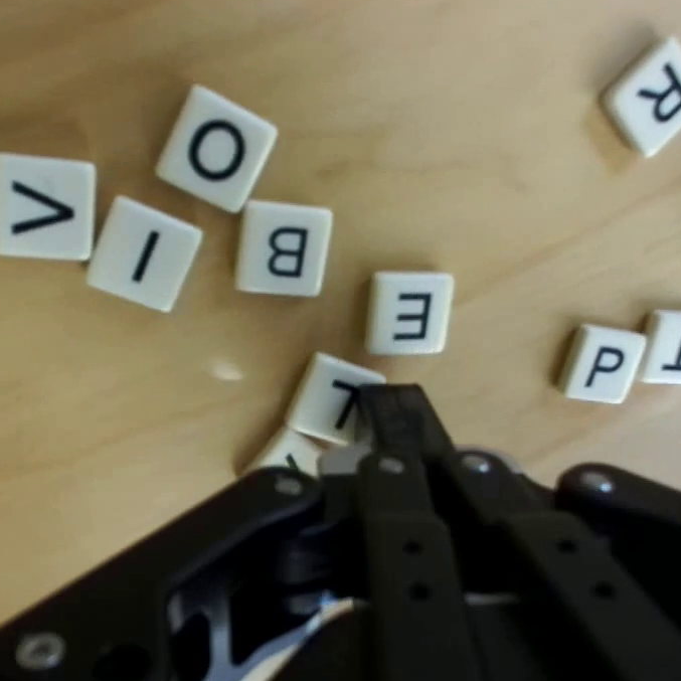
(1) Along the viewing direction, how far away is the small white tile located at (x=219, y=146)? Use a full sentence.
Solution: The distance from the camera to the small white tile located at (x=219, y=146) is 5.6 in.
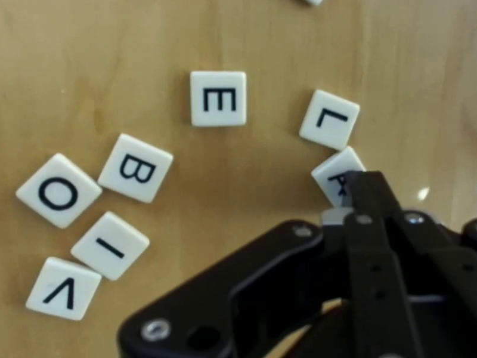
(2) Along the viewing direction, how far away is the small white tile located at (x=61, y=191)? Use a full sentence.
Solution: The distance from the camera to the small white tile located at (x=61, y=191) is 5.5 in.
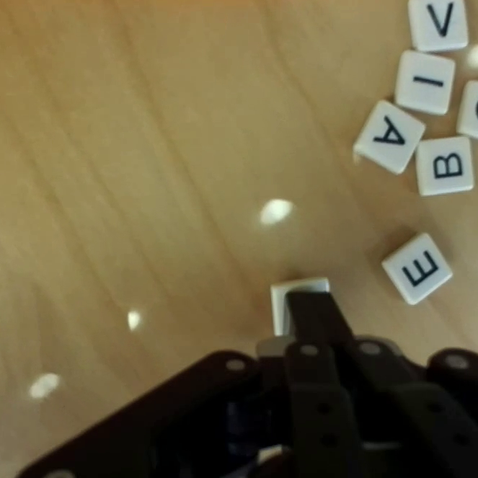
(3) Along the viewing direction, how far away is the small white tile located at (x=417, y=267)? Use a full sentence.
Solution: The distance from the camera to the small white tile located at (x=417, y=267) is 7.1 in.
